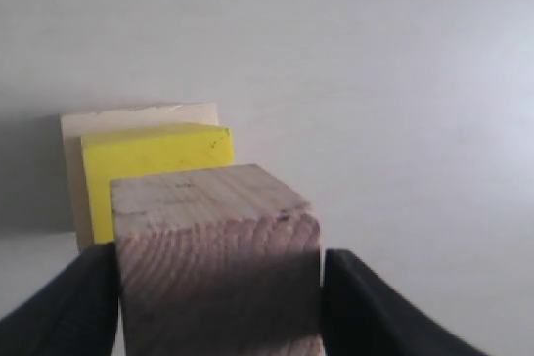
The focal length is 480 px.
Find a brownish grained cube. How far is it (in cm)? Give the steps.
Position in the image: (218, 244)
Opposite edges: (121, 297), (319, 279)
Apparent size = sqrt((319 - 121)^2 + (297 - 279)^2) = 199 px
True size: about 4.4 cm
Distance = focal length * true size / apparent size = 480 * 4.4 / 199 = 10.6 cm
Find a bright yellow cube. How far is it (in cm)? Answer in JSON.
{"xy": [177, 147], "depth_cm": 19.1}
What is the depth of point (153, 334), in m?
0.078
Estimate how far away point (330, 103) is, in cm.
35.8
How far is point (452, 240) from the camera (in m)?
0.399
